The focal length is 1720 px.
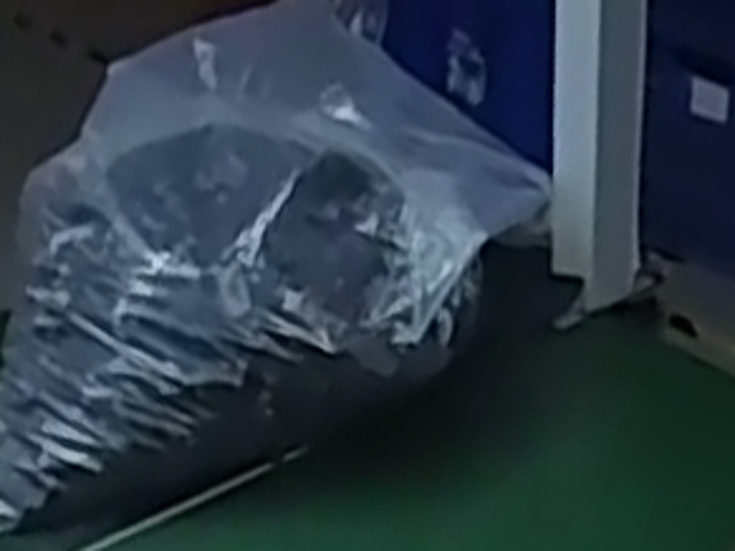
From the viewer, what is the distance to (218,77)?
1.12 meters

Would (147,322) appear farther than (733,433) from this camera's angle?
No

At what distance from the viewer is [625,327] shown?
114.2cm

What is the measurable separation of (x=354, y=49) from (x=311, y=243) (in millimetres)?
189

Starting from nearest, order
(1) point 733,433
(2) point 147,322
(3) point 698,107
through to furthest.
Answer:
(2) point 147,322, (1) point 733,433, (3) point 698,107

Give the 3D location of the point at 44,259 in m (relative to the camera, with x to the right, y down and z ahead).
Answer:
(-0.195, -0.010, 1.038)

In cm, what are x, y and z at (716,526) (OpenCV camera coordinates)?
(22.0, 15.9, 109.5)

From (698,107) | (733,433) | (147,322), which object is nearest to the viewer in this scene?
(147,322)

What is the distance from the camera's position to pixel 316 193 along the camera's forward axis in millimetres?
1048

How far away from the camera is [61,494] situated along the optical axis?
97.9 centimetres

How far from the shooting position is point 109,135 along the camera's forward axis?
110.9cm

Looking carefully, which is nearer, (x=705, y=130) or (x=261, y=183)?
(x=261, y=183)

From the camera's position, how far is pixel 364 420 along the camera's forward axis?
1.05 meters

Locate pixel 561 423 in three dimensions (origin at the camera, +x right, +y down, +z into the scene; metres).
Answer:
(0.125, 0.095, 1.110)

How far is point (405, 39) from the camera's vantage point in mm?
2765

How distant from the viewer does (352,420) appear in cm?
104.6

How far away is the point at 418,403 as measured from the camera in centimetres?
107.1

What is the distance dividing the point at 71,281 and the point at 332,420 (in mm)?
176

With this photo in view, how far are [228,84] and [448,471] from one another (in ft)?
0.94

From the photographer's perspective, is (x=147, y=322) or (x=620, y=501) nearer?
(x=147, y=322)

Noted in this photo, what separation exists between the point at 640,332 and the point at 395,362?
219 mm

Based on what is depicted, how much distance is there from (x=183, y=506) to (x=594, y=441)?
27.3 centimetres

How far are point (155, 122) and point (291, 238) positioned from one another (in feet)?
0.53
